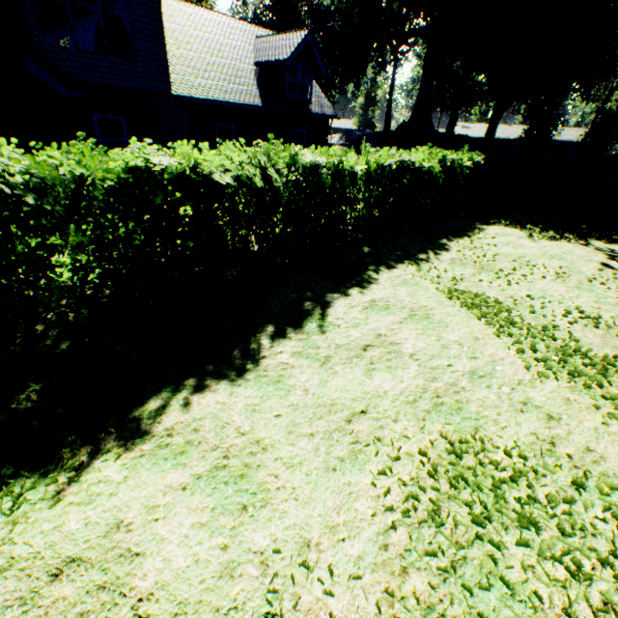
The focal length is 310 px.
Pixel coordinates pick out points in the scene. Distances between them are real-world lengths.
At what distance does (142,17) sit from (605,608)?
1742 centimetres

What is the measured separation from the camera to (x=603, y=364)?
15.0 feet

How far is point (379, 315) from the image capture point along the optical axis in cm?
553

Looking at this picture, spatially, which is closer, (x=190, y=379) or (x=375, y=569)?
(x=375, y=569)

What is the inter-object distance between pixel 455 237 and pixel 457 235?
0.68 ft

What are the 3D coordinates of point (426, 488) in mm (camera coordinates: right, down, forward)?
(1153, 1761, 3037)

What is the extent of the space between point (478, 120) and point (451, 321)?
91.9 meters

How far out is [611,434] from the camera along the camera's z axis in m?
3.70

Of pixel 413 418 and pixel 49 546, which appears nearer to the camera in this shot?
pixel 49 546

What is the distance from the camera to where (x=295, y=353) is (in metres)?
4.76

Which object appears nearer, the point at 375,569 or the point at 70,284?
the point at 375,569

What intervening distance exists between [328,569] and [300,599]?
0.28 meters

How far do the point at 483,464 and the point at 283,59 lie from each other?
18.8 m

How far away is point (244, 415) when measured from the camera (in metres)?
3.67

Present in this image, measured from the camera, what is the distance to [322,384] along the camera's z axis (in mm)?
4258

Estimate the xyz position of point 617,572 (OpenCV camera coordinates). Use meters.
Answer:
(2.39, 2.04, 2.40)

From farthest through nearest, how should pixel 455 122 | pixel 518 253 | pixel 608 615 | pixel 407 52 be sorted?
pixel 407 52, pixel 455 122, pixel 518 253, pixel 608 615

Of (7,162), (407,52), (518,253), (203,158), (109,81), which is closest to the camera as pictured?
(7,162)

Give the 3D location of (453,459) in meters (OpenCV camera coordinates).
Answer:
(1.57, 1.63, 3.36)

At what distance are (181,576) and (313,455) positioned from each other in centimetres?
149

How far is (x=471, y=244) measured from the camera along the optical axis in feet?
31.6

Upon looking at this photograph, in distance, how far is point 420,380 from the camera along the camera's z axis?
4344mm

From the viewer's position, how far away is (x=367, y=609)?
7.34ft
